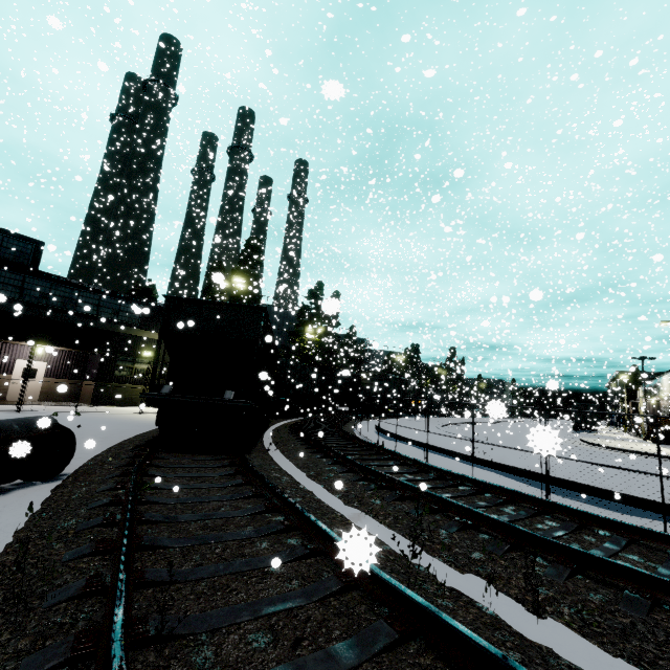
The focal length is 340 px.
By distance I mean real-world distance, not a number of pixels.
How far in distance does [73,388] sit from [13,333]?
5343mm

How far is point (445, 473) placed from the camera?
8.44 meters

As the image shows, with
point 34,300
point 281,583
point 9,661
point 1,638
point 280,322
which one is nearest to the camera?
point 9,661

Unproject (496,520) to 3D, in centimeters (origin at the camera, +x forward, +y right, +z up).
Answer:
(491, 237, -272)

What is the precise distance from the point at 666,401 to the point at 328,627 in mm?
54922

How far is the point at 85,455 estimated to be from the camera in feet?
26.9

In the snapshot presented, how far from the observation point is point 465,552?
443 cm

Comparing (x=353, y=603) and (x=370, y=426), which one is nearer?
(x=353, y=603)

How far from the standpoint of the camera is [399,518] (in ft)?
18.1

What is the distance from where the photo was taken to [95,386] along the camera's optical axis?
21969 millimetres

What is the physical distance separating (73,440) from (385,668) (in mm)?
6750

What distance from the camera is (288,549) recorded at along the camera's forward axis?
12.7 ft

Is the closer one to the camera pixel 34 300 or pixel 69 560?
pixel 69 560

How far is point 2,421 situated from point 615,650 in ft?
43.0

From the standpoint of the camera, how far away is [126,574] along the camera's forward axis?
8.98ft

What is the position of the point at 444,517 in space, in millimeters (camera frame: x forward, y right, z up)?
(5609, 1832, -3059)

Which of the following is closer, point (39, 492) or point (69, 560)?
point (69, 560)

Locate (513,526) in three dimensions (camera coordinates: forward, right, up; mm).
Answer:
(4691, 2500, -2676)

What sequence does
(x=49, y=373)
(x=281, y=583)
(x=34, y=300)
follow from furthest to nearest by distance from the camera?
1. (x=49, y=373)
2. (x=34, y=300)
3. (x=281, y=583)

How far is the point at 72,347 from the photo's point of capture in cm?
2105

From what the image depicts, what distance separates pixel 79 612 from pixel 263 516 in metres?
2.58

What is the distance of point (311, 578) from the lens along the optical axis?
3.39m

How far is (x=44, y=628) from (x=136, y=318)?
25306mm
